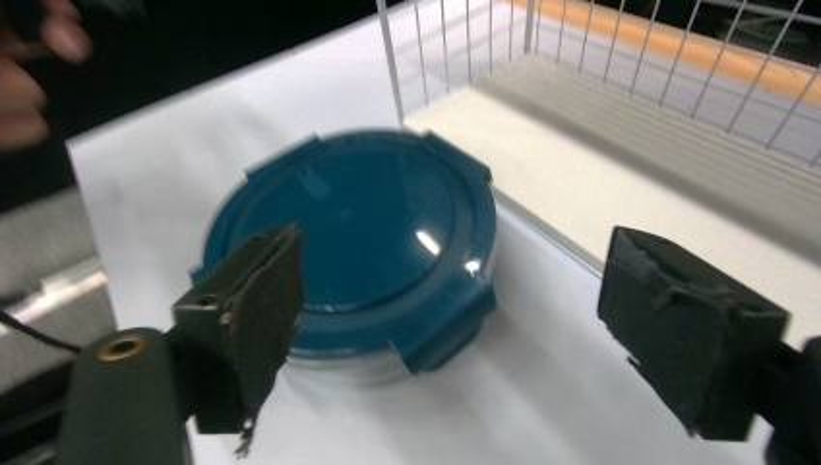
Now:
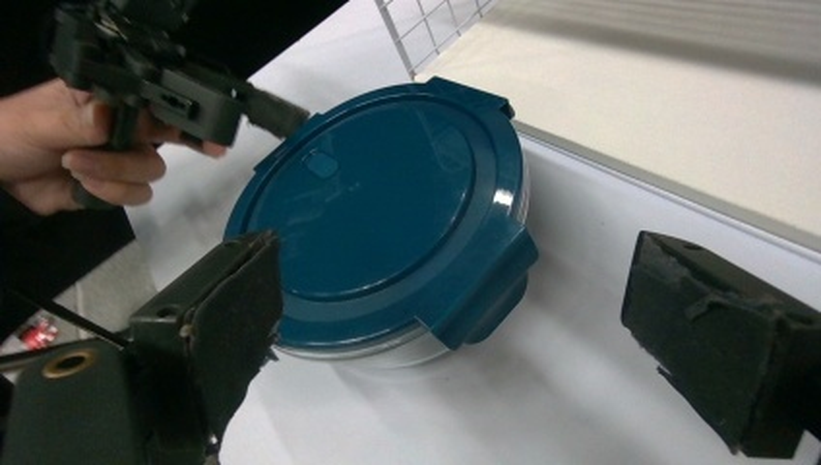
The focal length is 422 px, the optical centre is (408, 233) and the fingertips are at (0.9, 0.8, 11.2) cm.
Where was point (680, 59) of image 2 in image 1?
[625, 164]
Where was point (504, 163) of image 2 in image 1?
[480, 224]
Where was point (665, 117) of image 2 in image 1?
[607, 209]
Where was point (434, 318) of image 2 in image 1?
[402, 345]
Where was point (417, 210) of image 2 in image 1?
[402, 248]
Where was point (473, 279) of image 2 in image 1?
[444, 318]
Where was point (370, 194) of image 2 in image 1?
[362, 224]
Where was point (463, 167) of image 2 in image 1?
[445, 220]
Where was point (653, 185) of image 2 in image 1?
[591, 264]
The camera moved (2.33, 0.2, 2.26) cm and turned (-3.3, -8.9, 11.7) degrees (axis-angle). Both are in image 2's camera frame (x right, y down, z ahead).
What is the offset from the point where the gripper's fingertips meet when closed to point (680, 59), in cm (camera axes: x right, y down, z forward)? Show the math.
Match in image 1: (625, 164)
Lens distortion: small, but the parallax is too slight for a reliable depth
Depth: about 23.7 cm
Right of the camera: about 15.5 cm
Down from the camera: about -9.9 cm
Offset = (right, down, depth) - fingertips = (15.5, -9.9, 23.7) - (0.9, 0.8, 11.2) = (14.6, -10.7, 12.5) cm
If I closed now, would that point be between the fingertips? no
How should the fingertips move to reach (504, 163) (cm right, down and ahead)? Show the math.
Match in image 1: (480, 224)
Lens distortion: small
Without the rotation = (480, 224) rotated by (3.3, 8.9, -11.7) degrees = (544, 177)
Disparity in x = 544 - 504 = 40 px
Pixels from centre = 544 - 408 = 136 px
Depth = (focal length * move right - pixels from centre * move ahead) / disparity = (422 * 2.33 - 136 * 2.26) / 40 = (983.26 - 307.36) / 40 = 675.9 / 40 = 16.9 cm
Right of the camera = (x - centre x) * depth / focal length = (504 - 408) * 16.9 / 422 = 3.8 cm
Down from the camera = (y - centre y) * depth / focal length = (163 - 233) * 16.9 / 422 = -2.8 cm
Offset = (right, down, depth) - fingertips = (3.8, -2.8, 16.9) - (0.9, 0.8, 11.2) = (2.9, -3.6, 5.7) cm
If I closed now, would that point be between the fingertips? no
